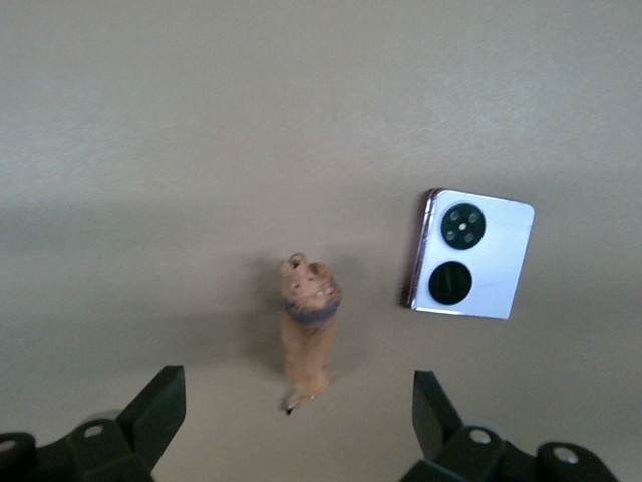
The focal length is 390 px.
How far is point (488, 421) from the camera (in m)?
0.304
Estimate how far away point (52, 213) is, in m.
0.239
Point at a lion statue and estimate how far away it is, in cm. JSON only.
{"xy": [308, 332], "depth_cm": 21.0}
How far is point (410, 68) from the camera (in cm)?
24.7
